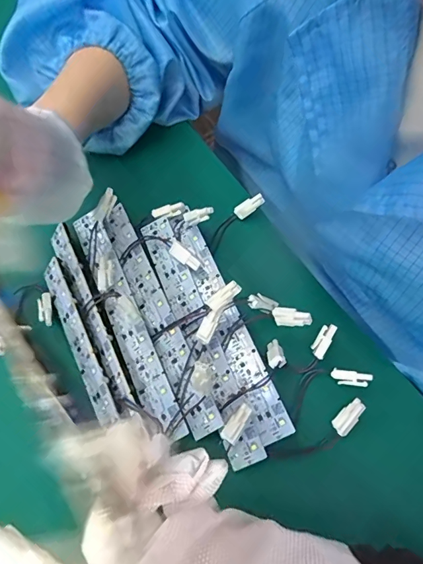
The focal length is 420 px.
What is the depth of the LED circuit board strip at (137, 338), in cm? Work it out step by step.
Edge pixels: (83, 215), (175, 439)
Actual span ≈ 18.0 cm
Span in pixels = √((175 − 83)² + (439 − 215)²) = 242 px
Depth = focal length × actual span ÷ span in pixels = 420 × 18.0 ÷ 242 = 31.2 cm
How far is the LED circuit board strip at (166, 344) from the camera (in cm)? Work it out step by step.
Edge pixels: (110, 215), (210, 434)
Actual span ≈ 17.7 cm
Span in pixels = √((210 − 110)² + (434 − 215)²) = 241 px
Depth = focal length × actual span ÷ span in pixels = 420 × 17.7 ÷ 241 = 30.8 cm
